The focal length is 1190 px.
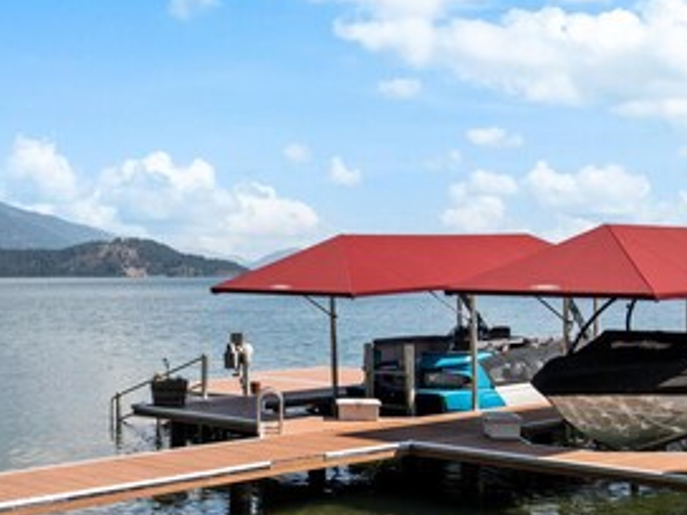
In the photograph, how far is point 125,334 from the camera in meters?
72.7

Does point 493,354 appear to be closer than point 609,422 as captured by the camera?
No

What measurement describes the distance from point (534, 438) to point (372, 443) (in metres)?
4.46

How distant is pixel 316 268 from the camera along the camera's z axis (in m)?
24.1

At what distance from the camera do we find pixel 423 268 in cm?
2465

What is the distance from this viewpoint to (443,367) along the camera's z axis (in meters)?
23.9

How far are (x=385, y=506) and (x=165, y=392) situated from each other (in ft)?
22.0

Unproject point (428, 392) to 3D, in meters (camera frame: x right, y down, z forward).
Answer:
(1.63, 2.66, 23.59)

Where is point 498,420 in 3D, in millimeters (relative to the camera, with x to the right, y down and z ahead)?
(2529, 2699, 19930)

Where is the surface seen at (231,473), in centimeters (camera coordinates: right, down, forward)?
(-165, 319, 1737)

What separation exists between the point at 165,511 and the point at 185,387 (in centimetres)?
601

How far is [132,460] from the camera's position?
17.7 metres

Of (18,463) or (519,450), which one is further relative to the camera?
(18,463)

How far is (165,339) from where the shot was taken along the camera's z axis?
68.5 metres

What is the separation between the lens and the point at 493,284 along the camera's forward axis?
20.5 meters

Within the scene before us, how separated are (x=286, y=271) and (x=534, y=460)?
25.9 ft

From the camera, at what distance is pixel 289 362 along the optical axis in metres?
50.9

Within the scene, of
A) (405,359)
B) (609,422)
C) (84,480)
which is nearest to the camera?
(84,480)

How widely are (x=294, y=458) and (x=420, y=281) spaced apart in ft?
20.9

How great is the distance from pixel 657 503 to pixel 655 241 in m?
4.21

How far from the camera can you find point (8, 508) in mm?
14518

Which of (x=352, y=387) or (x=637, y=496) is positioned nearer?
(x=637, y=496)

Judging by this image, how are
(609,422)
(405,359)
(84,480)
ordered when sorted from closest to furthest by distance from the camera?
(84,480), (609,422), (405,359)
